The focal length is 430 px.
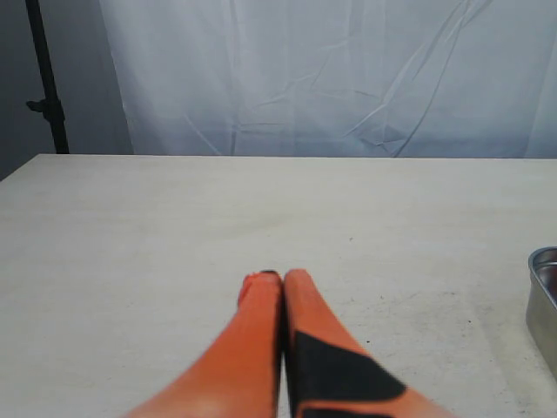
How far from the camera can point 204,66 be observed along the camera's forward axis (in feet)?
2.267

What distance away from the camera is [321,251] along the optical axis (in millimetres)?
470

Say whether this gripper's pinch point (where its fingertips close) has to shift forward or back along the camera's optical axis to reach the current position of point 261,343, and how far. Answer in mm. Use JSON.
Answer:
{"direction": "back", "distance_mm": 40}

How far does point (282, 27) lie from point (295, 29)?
2.0 centimetres

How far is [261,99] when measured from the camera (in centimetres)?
71.0

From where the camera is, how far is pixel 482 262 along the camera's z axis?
0.450 metres

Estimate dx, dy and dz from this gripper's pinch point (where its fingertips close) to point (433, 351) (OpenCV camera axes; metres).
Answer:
(0.125, 0.099, 0.230)

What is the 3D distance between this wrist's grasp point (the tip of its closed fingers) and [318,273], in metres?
0.325

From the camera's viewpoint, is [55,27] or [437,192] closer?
[437,192]

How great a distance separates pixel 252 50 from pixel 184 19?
11.3 cm

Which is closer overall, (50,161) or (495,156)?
(50,161)

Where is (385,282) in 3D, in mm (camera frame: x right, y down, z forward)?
(107, 92, 424)

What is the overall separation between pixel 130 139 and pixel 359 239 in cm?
47.1

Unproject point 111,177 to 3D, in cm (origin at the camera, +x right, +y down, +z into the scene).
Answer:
(-24.5, -1.8, 63.9)

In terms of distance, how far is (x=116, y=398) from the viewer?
317 mm

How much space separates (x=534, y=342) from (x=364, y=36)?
47.4cm

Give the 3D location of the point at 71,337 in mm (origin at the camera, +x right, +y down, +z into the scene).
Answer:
(-174, 126, 368)

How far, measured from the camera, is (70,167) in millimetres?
669

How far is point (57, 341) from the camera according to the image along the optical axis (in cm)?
36.4

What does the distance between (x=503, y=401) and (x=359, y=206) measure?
0.281 meters

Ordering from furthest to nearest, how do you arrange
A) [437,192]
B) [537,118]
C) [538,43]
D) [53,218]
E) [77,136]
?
[77,136], [537,118], [538,43], [437,192], [53,218]

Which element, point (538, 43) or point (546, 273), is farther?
point (538, 43)

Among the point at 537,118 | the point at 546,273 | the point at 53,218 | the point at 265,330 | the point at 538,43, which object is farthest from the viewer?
the point at 537,118

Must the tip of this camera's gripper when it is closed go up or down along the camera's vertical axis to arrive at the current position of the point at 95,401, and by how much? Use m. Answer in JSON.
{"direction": "down", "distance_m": 0.122}

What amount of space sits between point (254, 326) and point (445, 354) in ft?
1.030

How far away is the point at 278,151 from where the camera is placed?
75.3 cm

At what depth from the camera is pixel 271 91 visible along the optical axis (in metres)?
0.702
